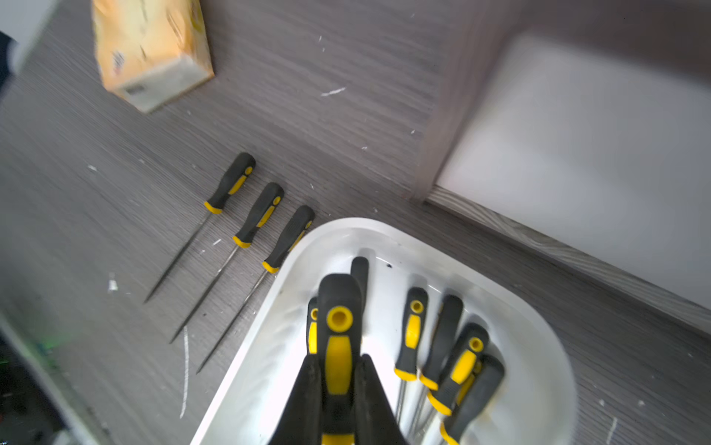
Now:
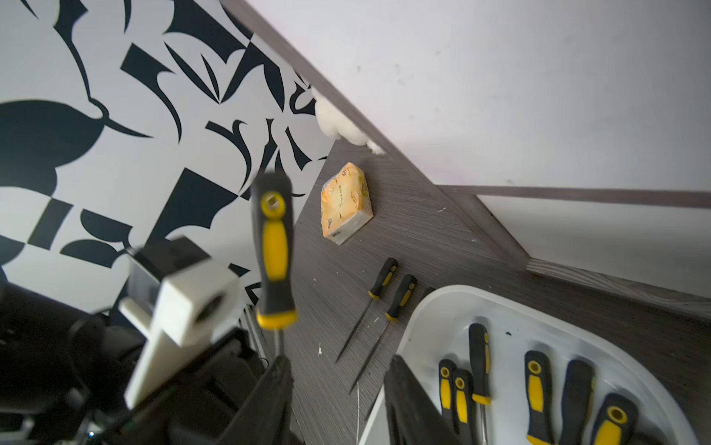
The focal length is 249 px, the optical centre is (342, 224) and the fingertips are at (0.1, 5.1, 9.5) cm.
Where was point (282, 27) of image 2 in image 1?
out of view
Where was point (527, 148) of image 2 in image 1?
out of view
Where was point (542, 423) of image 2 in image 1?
[412, 358]
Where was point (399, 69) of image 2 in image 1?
out of view
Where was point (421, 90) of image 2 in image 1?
out of view
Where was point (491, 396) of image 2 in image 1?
[364, 333]
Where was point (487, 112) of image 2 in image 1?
out of view
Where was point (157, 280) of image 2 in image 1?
out of view
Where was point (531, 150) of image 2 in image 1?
out of view
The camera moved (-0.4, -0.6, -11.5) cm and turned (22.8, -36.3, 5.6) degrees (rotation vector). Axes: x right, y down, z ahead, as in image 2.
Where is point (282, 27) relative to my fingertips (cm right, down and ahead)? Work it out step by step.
Same point in image 1: out of view, so can't triangulate
Estimated depth ≈ 8.6 cm
Right of the camera ≈ -2.1 cm
Down from the camera ≈ -6.3 cm
From the fingertips = (right, down, depth) - fingertips = (-2.1, -6.3, 8.6) - (0.1, 5.1, 9.5) = (-2.2, -11.4, -0.9) cm
Between the fingers? no
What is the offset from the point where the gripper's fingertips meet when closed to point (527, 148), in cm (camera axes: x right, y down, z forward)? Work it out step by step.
Same point in image 1: out of view, so can't triangulate
Estimated depth ≈ 8.5 cm
Right of the camera ≈ 6.3 cm
Down from the camera ≈ -2.4 cm
From the fingertips = (right, down, depth) - fingertips = (6.3, -2.4, 8.5) - (0.1, 5.1, 9.5) = (6.2, -7.5, -1.0) cm
Between the fingers? no
